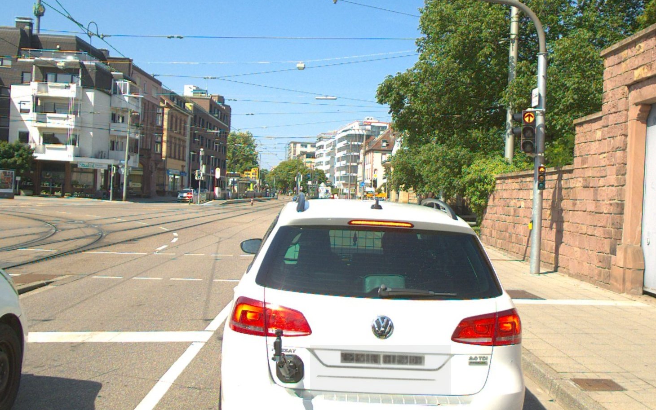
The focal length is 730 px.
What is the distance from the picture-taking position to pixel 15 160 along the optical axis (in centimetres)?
6497

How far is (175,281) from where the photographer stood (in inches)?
463

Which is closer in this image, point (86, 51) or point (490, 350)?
point (490, 350)

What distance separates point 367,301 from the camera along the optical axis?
11.8 ft

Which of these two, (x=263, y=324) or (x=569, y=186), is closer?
(x=263, y=324)

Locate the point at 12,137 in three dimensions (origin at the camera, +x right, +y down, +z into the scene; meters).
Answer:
(-30.29, -6.21, 70.58)

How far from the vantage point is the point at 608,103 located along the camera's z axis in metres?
12.4

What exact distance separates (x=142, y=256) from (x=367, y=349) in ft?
43.4

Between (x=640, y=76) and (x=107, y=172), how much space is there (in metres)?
70.3

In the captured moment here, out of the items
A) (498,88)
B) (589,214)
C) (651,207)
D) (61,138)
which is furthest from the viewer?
(61,138)

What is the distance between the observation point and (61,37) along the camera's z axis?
73582 mm

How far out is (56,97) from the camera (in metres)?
68.8

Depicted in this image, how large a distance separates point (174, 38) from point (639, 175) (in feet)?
45.3

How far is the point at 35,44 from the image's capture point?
241 feet

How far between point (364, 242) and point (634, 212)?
8.87 meters

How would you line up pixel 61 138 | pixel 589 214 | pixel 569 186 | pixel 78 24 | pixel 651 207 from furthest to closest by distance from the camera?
pixel 61 138
pixel 78 24
pixel 569 186
pixel 589 214
pixel 651 207

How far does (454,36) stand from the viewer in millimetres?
22958

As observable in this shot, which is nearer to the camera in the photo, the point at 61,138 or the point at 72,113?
the point at 72,113

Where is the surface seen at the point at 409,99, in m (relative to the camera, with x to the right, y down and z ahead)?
(2.89, -3.58, 25.51)

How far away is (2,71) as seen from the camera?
70.6m

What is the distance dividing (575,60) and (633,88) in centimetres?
872

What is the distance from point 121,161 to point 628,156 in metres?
69.5

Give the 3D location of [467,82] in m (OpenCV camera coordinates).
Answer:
(4.48, -3.75, 23.12)
